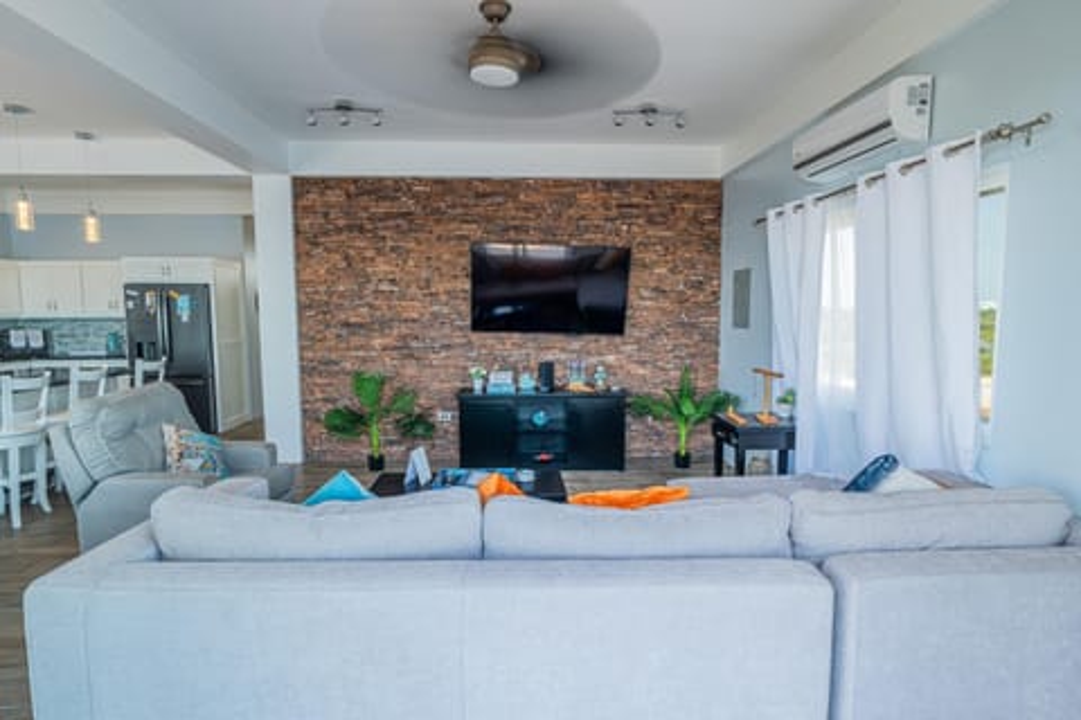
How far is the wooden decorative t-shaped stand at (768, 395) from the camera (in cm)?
364.0
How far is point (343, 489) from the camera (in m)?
1.996
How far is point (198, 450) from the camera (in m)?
3.025
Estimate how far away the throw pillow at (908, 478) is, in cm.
200.0
